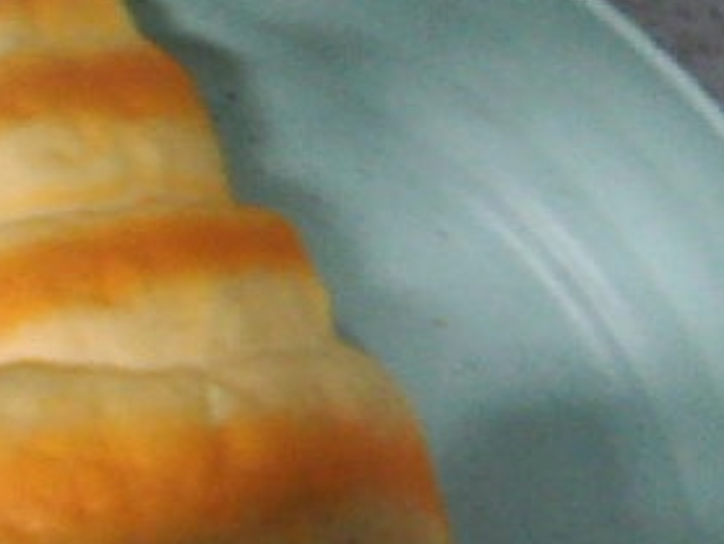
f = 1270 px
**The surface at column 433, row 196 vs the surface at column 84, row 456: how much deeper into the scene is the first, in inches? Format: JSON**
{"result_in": 2.5}

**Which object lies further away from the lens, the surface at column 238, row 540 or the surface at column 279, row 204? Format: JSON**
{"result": "surface at column 279, row 204"}

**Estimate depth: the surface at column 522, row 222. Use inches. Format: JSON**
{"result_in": 7.1}

